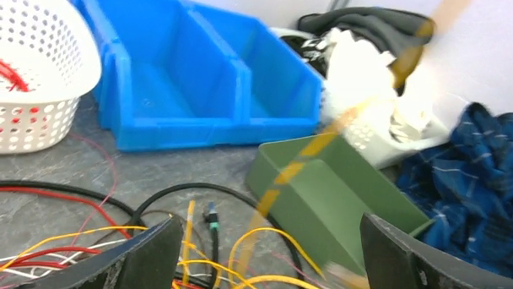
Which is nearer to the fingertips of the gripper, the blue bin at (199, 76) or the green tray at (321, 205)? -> green tray
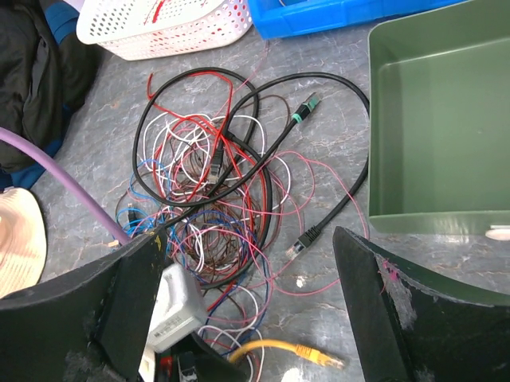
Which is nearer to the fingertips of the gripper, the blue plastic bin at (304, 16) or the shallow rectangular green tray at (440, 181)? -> shallow rectangular green tray
